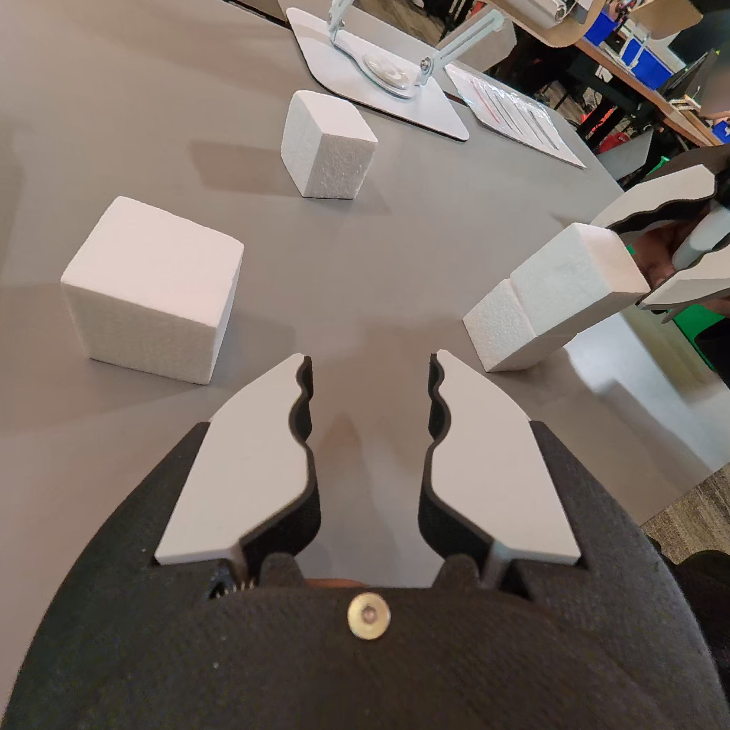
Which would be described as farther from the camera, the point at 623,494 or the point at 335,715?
the point at 623,494

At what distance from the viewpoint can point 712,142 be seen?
8.527 feet

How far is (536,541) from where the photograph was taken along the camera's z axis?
6.2 centimetres

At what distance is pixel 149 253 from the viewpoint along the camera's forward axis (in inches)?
5.29

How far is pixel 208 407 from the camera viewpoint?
0.540 ft

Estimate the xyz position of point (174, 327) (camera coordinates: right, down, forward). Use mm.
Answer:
(-71, -13, 133)

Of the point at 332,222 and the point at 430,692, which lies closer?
the point at 430,692

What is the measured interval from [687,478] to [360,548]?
12.77 inches

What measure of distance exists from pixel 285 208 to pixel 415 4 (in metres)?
4.994

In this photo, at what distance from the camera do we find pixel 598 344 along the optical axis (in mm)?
356

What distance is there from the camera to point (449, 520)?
6.7 cm

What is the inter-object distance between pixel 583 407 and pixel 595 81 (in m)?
2.750

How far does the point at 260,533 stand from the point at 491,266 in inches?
13.25

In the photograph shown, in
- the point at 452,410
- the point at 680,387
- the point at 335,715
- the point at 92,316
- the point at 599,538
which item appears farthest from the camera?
the point at 680,387

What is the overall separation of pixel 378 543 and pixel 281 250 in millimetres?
186

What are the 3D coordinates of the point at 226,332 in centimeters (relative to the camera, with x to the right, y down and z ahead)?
(-7.3, -1.7, 18.8)

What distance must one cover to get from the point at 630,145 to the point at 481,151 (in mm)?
3100

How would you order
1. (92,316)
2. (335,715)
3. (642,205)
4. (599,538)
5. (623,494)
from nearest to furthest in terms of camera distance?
(335,715) → (599,538) → (92,316) → (642,205) → (623,494)

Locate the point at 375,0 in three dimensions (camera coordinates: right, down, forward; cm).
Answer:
(9.5, -319.4, 320.5)

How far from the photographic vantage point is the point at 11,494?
12.2cm

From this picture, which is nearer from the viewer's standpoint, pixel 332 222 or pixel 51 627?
pixel 51 627

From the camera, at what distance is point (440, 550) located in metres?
0.074

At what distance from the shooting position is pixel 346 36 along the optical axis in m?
0.462
